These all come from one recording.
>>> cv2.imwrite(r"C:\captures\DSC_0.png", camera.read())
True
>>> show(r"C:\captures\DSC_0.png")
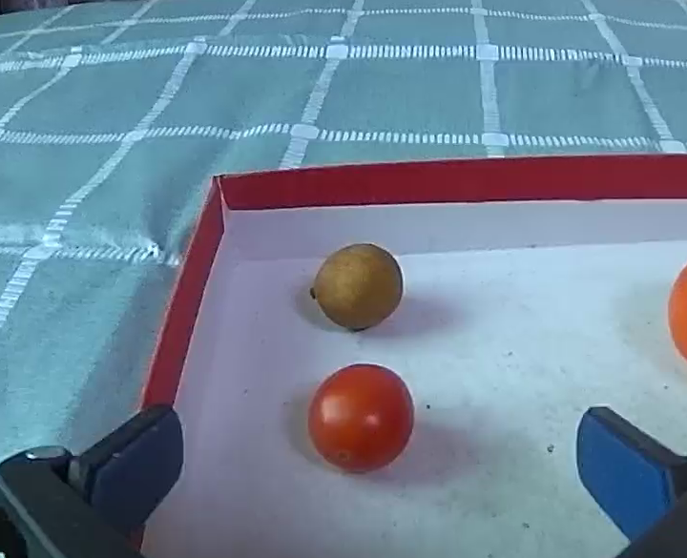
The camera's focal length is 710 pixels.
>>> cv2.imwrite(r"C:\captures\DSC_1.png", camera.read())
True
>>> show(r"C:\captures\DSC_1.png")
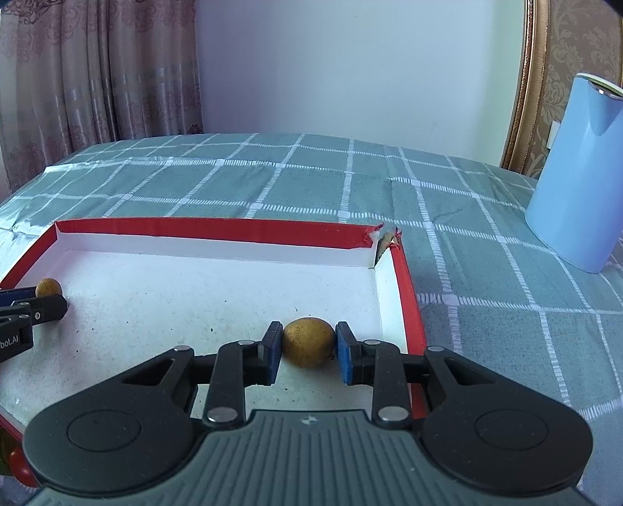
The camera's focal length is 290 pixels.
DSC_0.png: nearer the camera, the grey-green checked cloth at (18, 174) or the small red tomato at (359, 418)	the small red tomato
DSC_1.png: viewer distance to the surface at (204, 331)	17.2 cm
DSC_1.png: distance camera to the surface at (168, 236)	22.0 cm
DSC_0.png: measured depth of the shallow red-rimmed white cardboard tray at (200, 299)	20.9 cm
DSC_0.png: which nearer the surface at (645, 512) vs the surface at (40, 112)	the surface at (645, 512)
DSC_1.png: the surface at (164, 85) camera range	93.0 cm
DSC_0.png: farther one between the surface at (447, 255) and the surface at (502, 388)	the surface at (447, 255)
